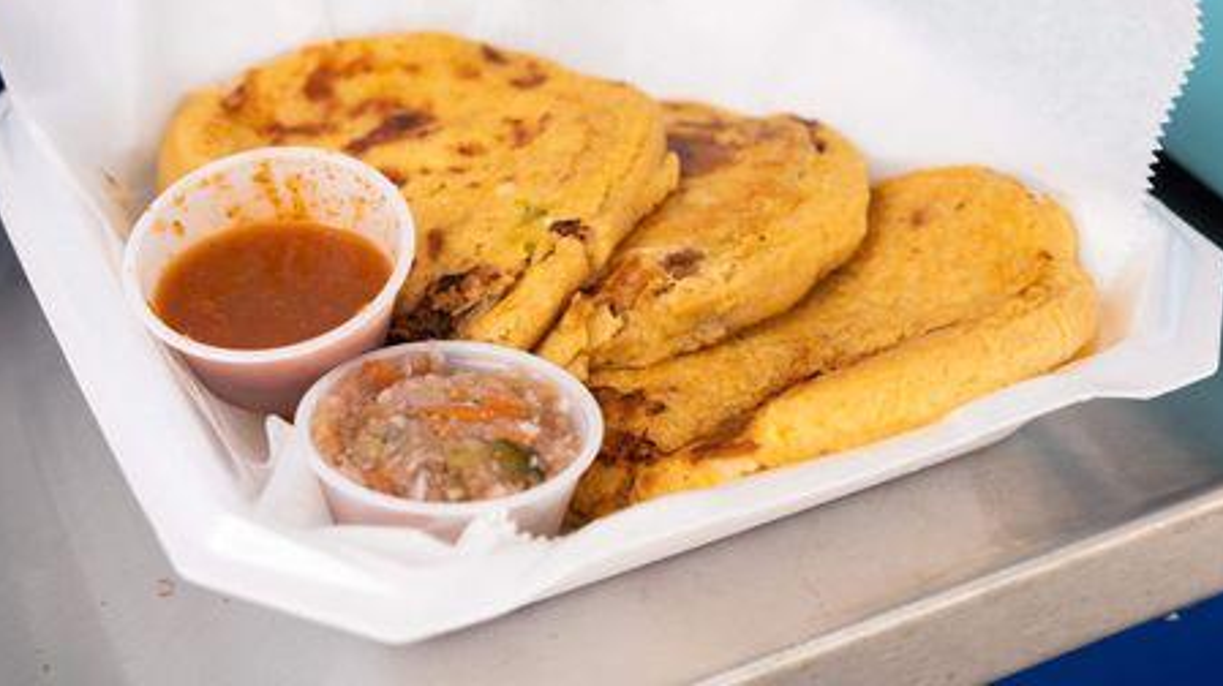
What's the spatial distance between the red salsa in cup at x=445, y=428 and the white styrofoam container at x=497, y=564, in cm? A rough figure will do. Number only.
4
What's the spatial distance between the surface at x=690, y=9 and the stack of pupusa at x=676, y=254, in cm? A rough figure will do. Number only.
12
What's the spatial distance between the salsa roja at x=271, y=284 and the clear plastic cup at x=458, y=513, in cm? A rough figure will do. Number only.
9
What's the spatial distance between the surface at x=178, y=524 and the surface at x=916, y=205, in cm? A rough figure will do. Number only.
21
